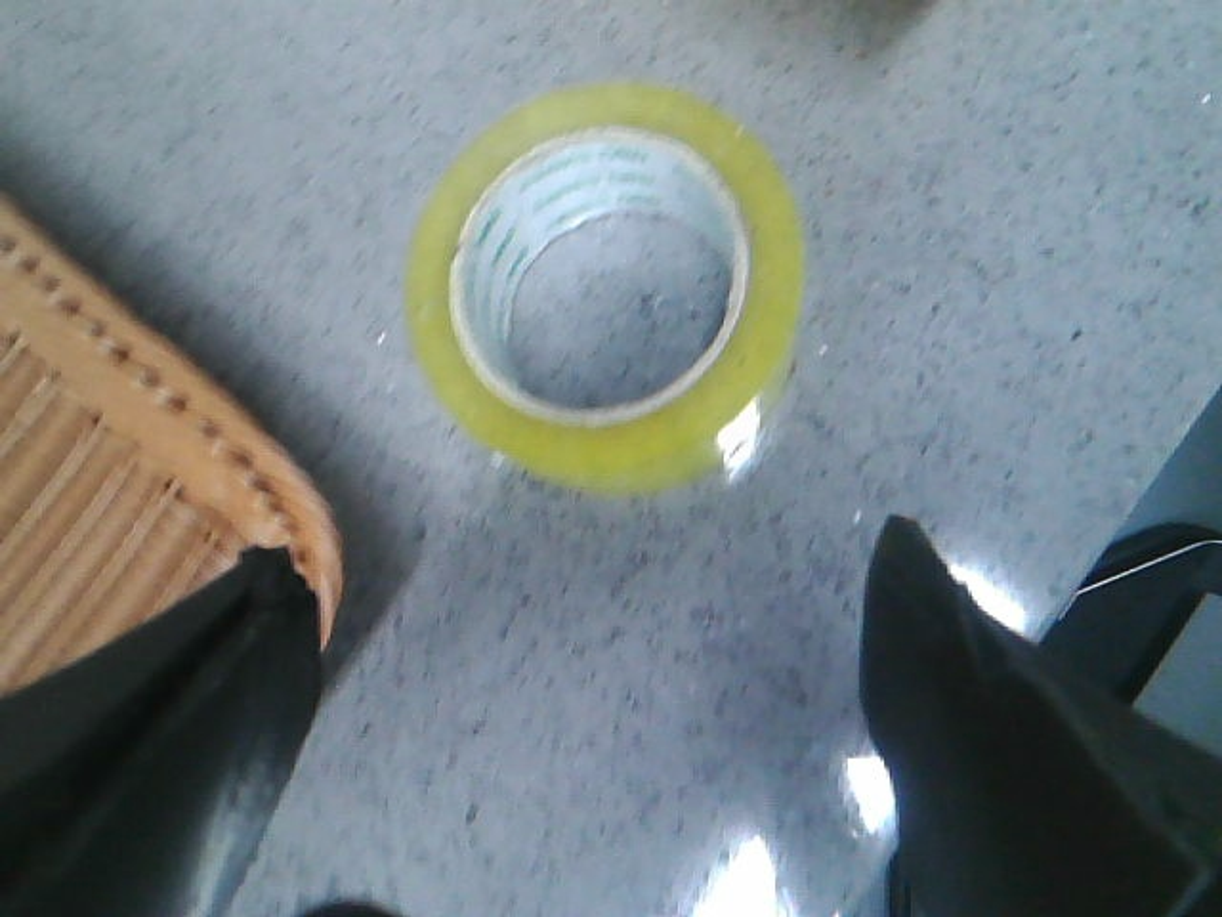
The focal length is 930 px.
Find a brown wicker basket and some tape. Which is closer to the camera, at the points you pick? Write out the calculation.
Brown wicker basket: pixel (138, 478), depth ~ 30.4 cm
Tape: pixel (583, 153), depth ~ 27.0 cm
Comparison: 27.0 < 30.4
Closer: tape
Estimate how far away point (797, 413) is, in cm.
28.4
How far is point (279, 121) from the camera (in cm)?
34.0
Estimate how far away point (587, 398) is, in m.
0.298
